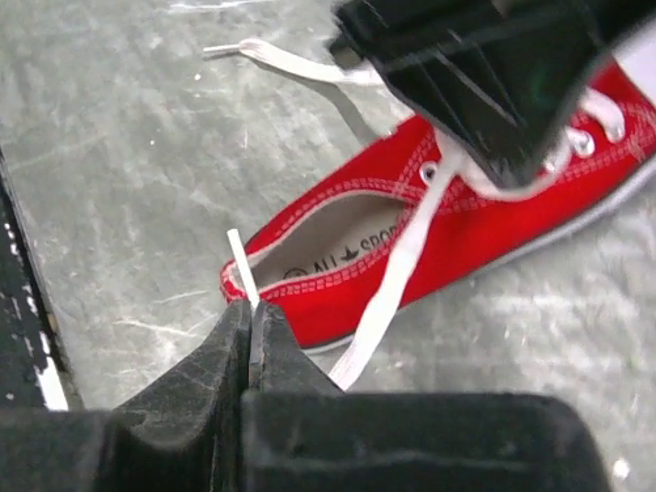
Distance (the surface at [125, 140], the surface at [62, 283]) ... 8.4 cm
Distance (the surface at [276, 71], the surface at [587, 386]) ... 22.3 cm
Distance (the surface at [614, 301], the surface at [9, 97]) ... 34.0 cm
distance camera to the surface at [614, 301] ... 28.3 cm
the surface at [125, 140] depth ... 30.4 cm
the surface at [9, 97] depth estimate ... 31.1 cm
